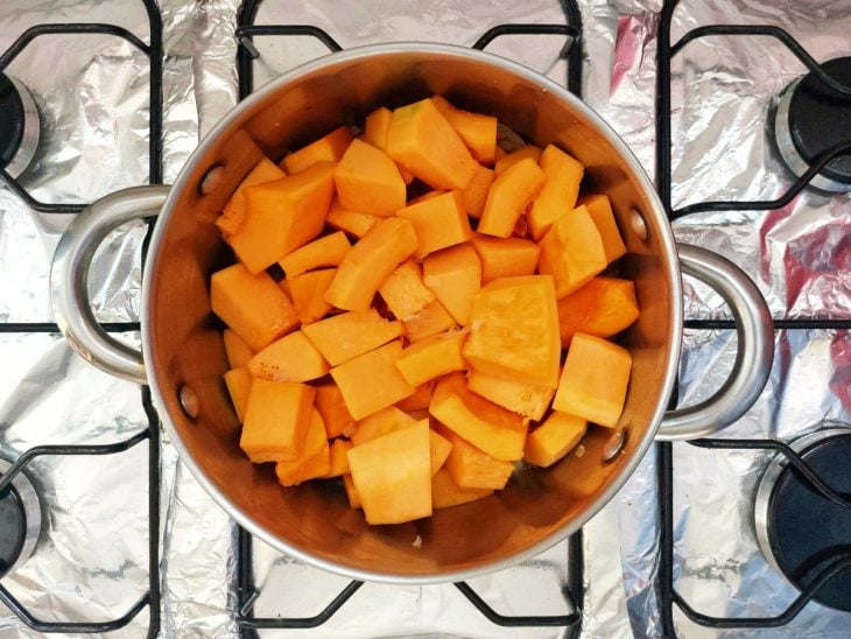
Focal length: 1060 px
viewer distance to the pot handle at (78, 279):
46.6 centimetres
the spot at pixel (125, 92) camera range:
57.9 centimetres
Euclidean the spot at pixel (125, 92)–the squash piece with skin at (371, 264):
18.8 centimetres
